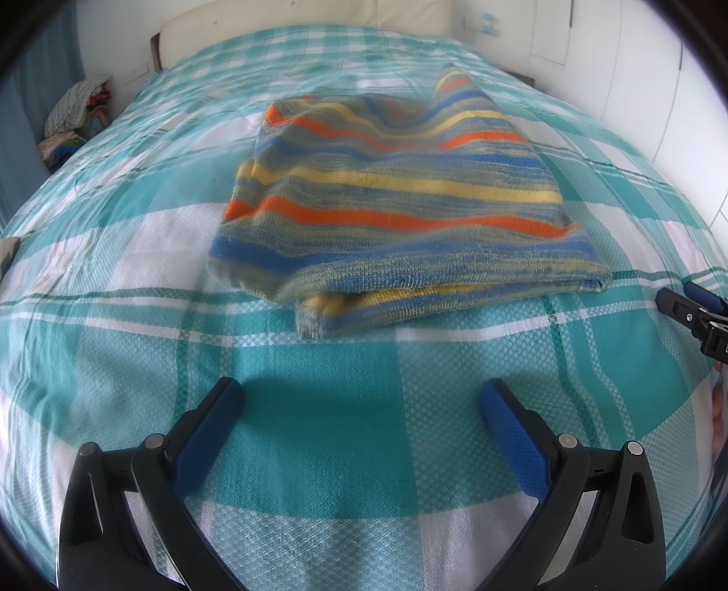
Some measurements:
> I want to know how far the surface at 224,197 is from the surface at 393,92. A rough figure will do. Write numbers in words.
twenty-six centimetres
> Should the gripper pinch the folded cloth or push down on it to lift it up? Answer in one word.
Pinch
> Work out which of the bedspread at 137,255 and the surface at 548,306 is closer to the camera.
the surface at 548,306
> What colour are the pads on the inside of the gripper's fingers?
The pads on the gripper's fingers are blue.
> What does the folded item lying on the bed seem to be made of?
Knitted or woven fabric
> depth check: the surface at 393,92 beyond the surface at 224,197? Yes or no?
yes
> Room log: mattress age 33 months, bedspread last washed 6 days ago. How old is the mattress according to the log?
33 months
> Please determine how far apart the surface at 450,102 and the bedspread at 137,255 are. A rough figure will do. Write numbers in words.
twenty-three centimetres
